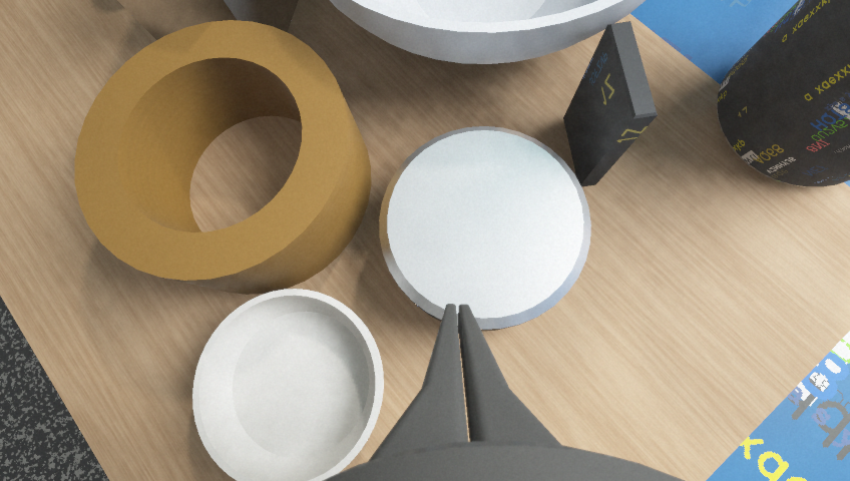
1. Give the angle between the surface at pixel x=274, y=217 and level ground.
Around 0 degrees.
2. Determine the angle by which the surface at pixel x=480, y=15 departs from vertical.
Around 90 degrees.
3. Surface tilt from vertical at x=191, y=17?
Around 0 degrees.
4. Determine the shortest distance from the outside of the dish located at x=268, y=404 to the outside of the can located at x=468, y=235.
Around 2 cm.
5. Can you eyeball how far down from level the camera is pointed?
Around 76 degrees.
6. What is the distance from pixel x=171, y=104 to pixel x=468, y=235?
Around 15 cm.
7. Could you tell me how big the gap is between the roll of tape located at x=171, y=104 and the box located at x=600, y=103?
Around 10 cm.
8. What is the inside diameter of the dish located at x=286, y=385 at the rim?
Around 7 cm.
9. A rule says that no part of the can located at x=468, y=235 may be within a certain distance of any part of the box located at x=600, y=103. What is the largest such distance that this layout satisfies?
Around 1 cm.
